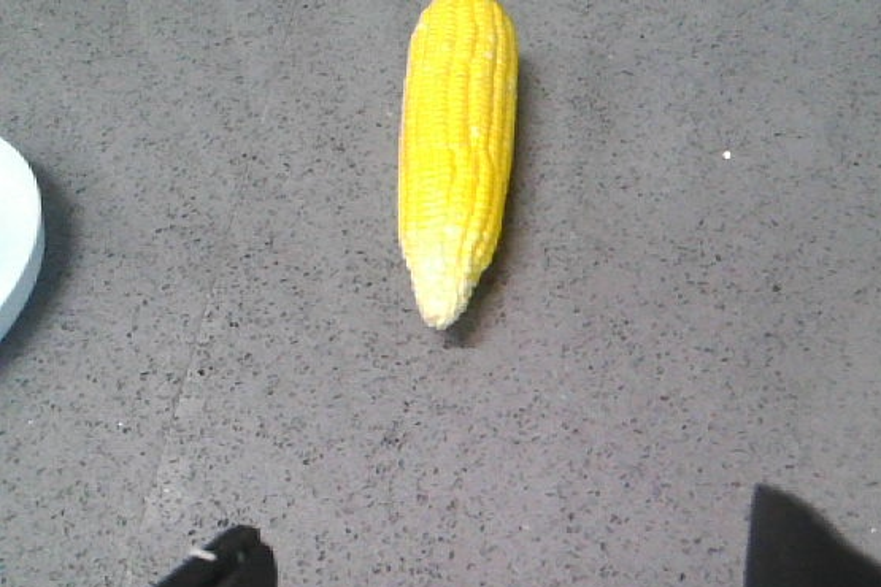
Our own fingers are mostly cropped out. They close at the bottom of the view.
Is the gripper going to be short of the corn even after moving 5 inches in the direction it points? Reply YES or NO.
YES.
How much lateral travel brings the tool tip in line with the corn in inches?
0.9 to the left
